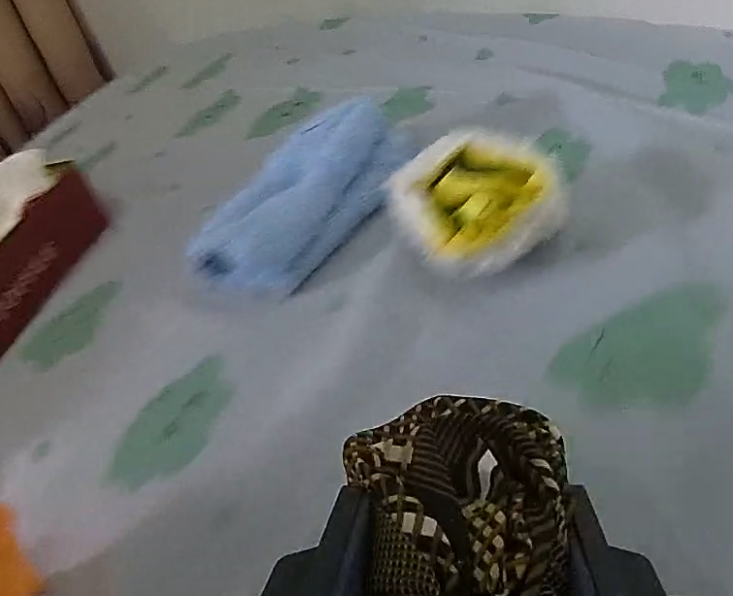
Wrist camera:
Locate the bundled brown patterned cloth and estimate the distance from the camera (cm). column 471, row 546, 9.7 centimeters
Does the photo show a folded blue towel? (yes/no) Yes
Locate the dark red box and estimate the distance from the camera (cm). column 0, row 301, 31.0 centimeters
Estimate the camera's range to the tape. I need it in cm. I'd need a view that shows the tape, and this one doesn't.
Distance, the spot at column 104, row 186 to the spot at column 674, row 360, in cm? 42.8 centimeters
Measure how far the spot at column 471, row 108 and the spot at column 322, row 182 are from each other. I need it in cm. 12.0 centimeters
